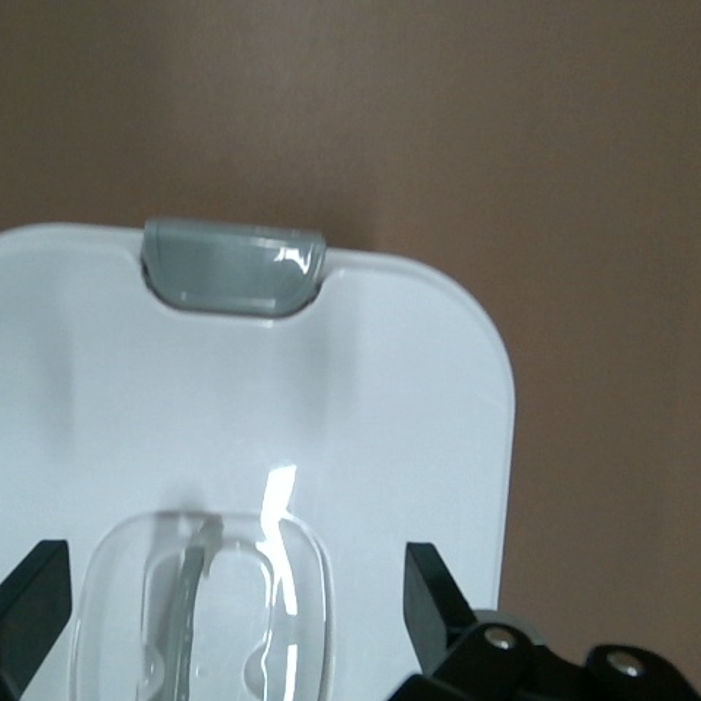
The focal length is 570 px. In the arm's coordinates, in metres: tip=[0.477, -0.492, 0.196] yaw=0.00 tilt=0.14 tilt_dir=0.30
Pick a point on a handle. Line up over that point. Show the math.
Handle: pixel (188, 624)
Where the gripper would land: (227, 518)
Gap right in the picture: about -0.016 m
Gap up in the picture: about -0.041 m
Picture right, in the arm's axes = (cos(yaw), sin(yaw)) = (cos(0.00), sin(0.00)) = (1.000, 0.000)
Picture up, in the arm's axes = (-sin(yaw), cos(yaw)) = (0.000, 1.000)
Move = gap right * picture right + gap up * picture up = -0.016 * (1.000, 0.000) + (-0.041) * (0.000, 1.000) = (-0.016, -0.041) m
Goal = tip + move = (0.477, -0.492) + (-0.016, -0.041) = (0.461, -0.533) m
Length of the move = sqrt((-0.016)^2 + (-0.041)^2) = 0.044 m
Lined up before moving (within 0.02 m)? 0.044 >= 0.02, so no
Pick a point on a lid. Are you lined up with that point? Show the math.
Lid: pixel (19, 382)
Where the gripper would land: (227, 518)
Gap right in the picture: about -0.072 m
Gap up in the picture: about 0.054 m
Picture right, in the arm's axes = (cos(yaw), sin(yaw)) = (cos(0.00), sin(0.00)) = (1.000, 0.000)
Picture up, in the arm's axes = (-sin(yaw), cos(yaw)) = (0.000, 1.000)
Move = gap right * picture right + gap up * picture up = -0.072 * (1.000, 0.000) + 0.054 * (0.000, 1.000) = (-0.072, 0.054) m
Goal = tip + move = (0.477, -0.492) + (-0.072, 0.054) = (0.405, -0.438) m
Length of the move = sqrt((-0.072)^2 + 0.054^2) = 0.090 m
Lined up (within 0.02 m)? 0.090 >= 0.02, so no
